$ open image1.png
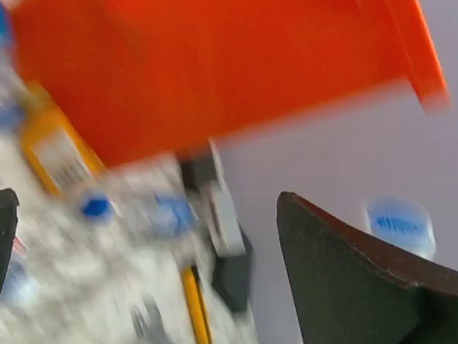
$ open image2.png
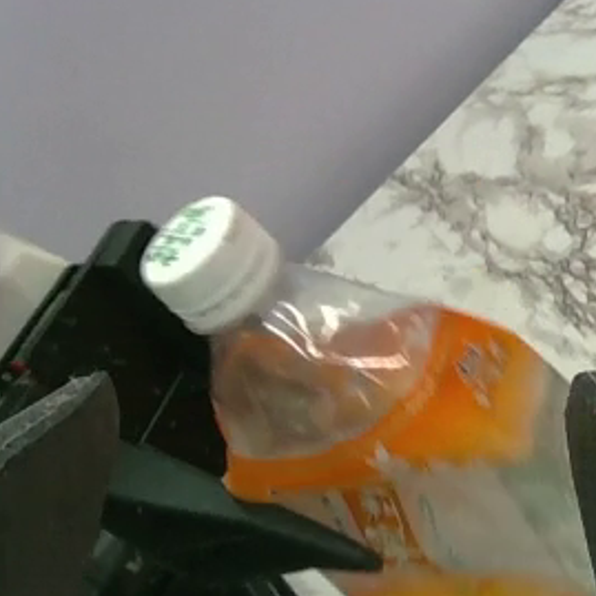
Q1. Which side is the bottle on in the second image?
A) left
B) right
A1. B

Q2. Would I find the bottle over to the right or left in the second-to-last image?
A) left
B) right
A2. A

